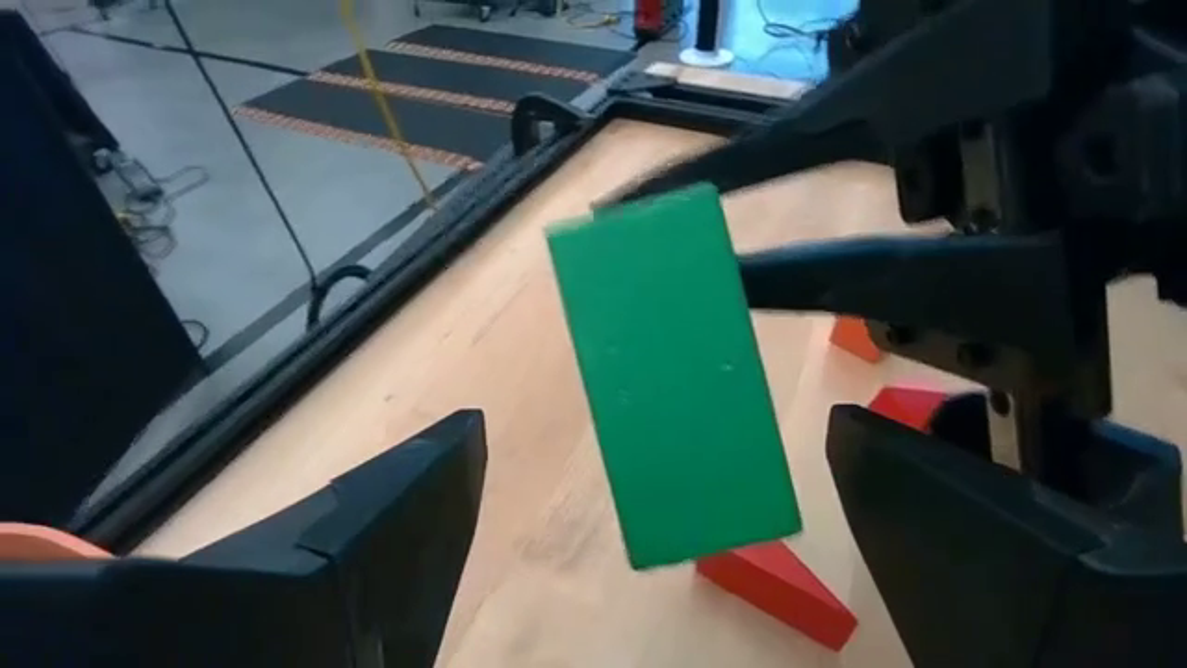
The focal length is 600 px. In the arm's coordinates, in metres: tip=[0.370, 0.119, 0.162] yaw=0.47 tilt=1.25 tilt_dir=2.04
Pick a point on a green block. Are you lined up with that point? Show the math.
Green block: pixel (661, 333)
Spot straight below the gripper: (654, 444)
Error right in the picture ~ 0.000 m
Error up in the picture ~ 0.007 m
Picture right, in the arm's axes = (cos(yaw), sin(yaw)) = (cos(0.47), sin(0.47)) = (0.892, 0.453)
Picture up, in the arm's axes = (-sin(yaw), cos(yaw)) = (-0.453, 0.892)
Move = error right * picture right + error up * picture up = 0.000 * (0.892, 0.453) + 0.007 * (-0.453, 0.892) = (-0.003, 0.006) m
Target = tip + move = (0.370, 0.119) + (-0.003, 0.006) = (0.367, 0.125) m
Distance to move = sqrt((-0.003)**2 + 0.006**2) = 0.007 m
Lined up (within 0.02 m)? 0.007 < 0.02, so yes
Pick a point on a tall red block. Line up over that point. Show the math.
Tall red block: pixel (755, 572)
Spot straight below the gripper: (654, 444)
Error right in the picture ~ 0.052 m
Error up in the picture ~ 0.056 m (as if seen from straight overhead; perspective puts the point's pixel below the landing spot)
Picture right, in the arm's axes = (cos(yaw), sin(yaw)) = (cos(0.47), sin(0.47)) = (0.892, 0.453)
Picture up, in the arm's axes = (-sin(yaw), cos(yaw)) = (-0.453, 0.892)
Move = error right * picture right + error up * picture up = 0.052 * (0.892, 0.453) + 0.056 * (-0.453, 0.892) = (0.021, 0.074) m
Target = tip + move = (0.370, 0.119) + (0.021, 0.074) = (0.391, 0.193) m
Distance to move = sqrt(0.021**2 + 0.074**2) = 0.077 m
Lined up to begin with (within 0.02 m)? 0.077 >= 0.02, so no
